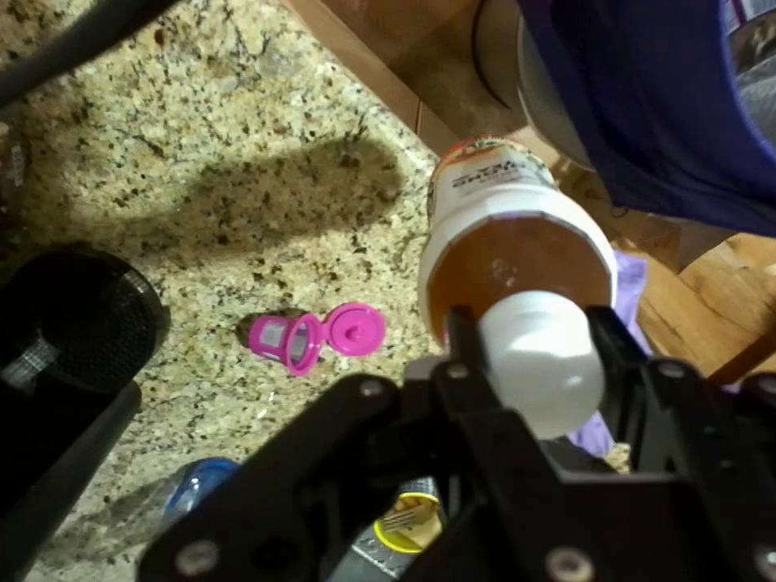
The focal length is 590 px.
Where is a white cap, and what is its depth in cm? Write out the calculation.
Position in the image: (542, 358)
Opposite edges: (519, 292), (567, 432)
Span in pixels = √((567 − 519)² + (432 − 292)²) = 148 px
True span ≈ 3.8 cm
Depth = focal length × true span / span in pixels = 590 × 3.8 / 148 = 15.1 cm
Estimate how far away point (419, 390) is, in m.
0.128
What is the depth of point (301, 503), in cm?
9.2
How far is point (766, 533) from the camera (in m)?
0.075
